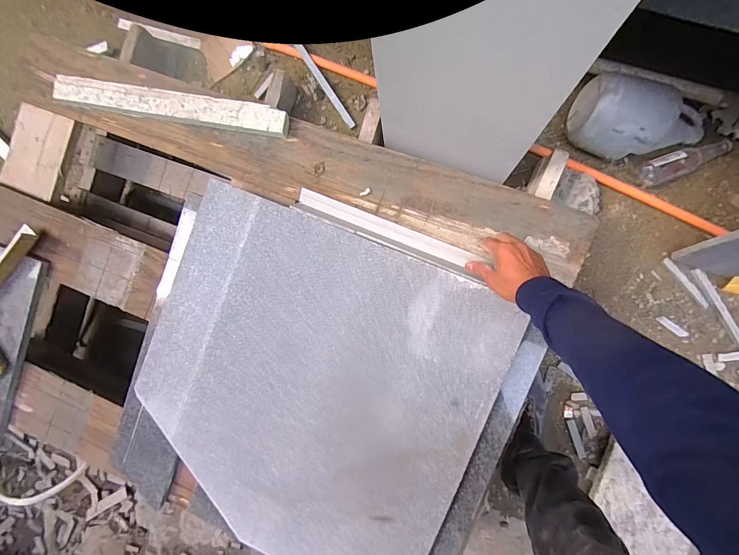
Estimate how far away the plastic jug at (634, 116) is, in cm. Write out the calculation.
Edges: (567, 138), (697, 111)
Real size: about 26.6 cm
Apparent size = sqrt((697 - 567)^2 + (138 - 111)^2) = 133 px
Focal length: about 340 px
Distance from the camera = focal length * real size / apparent size = 340 * 26.6 / 133 = 68.0 cm
